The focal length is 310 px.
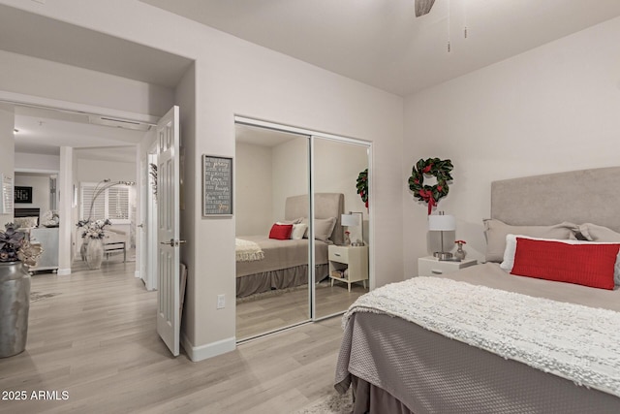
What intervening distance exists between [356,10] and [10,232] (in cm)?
338

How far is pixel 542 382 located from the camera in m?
1.07

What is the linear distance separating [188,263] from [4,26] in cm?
206

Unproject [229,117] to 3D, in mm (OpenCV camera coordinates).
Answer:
(-709, -781, 2674)

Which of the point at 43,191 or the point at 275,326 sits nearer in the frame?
the point at 275,326

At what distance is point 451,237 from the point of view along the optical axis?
3.67 metres

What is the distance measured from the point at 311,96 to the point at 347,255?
180 cm

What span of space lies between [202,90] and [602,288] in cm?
325

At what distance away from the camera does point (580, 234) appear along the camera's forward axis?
249cm

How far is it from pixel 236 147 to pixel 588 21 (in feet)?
10.5

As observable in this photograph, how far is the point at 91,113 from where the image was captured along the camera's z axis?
2.63 metres

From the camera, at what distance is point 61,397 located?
6.59 feet

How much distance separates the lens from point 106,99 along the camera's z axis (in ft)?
9.00

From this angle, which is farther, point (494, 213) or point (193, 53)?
point (494, 213)

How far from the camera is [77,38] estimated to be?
7.23 ft

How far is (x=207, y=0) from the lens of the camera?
7.39ft

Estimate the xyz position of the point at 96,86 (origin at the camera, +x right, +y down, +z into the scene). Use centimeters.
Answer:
(-189, -106, 270)

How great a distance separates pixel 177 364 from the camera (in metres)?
2.42

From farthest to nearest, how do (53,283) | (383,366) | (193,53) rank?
(53,283) > (193,53) > (383,366)

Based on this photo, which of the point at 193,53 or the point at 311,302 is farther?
the point at 311,302

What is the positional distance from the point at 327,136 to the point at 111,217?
7790 millimetres

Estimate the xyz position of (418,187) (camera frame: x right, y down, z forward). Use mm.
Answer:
(1345, -239, 3764)

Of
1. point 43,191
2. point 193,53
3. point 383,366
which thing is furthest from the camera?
point 43,191
